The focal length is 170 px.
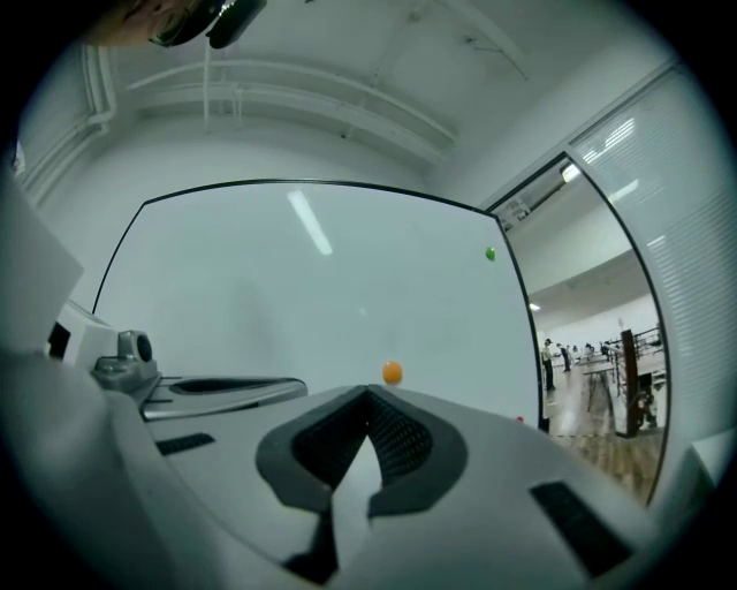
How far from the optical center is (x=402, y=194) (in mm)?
391

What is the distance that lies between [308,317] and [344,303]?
0.061m

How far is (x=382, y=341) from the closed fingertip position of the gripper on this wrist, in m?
0.157

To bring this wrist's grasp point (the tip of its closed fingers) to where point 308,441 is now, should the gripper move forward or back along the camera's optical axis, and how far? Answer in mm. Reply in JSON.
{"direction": "back", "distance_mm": 54}

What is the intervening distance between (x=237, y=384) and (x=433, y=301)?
0.295 m

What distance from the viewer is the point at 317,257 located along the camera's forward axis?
11.53 inches

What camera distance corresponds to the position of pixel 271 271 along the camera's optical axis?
270mm

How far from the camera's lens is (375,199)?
36.7 centimetres

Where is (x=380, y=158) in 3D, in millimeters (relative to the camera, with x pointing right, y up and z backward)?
(111, 1432, -1518)

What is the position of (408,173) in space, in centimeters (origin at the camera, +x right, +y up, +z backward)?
(41.7, 134.3, -163.7)

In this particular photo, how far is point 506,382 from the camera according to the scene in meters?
0.265

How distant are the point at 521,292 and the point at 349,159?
165.7cm

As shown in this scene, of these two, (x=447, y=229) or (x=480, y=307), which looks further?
(x=447, y=229)

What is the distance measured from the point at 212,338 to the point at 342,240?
0.279 meters

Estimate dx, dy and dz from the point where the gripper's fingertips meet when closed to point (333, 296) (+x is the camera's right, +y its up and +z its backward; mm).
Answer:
(-51, 53, -167)

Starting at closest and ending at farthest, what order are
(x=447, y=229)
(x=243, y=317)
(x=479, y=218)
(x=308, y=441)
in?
(x=308, y=441) < (x=243, y=317) < (x=447, y=229) < (x=479, y=218)

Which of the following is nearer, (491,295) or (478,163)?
(491,295)

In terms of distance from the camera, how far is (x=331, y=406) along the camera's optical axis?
76 mm

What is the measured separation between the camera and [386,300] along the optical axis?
11.25 inches

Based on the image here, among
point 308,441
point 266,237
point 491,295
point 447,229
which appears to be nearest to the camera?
point 308,441

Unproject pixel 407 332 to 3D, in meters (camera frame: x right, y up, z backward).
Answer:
(0.060, -0.057, -0.272)

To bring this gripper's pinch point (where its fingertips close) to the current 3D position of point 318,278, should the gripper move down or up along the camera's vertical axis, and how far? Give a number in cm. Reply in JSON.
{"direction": "up", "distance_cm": 8.4}

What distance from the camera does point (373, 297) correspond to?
28.3 centimetres

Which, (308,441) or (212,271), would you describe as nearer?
(308,441)

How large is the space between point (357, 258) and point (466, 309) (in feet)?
0.742

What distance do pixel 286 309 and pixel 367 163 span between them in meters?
1.729

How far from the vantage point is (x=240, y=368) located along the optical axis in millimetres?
210
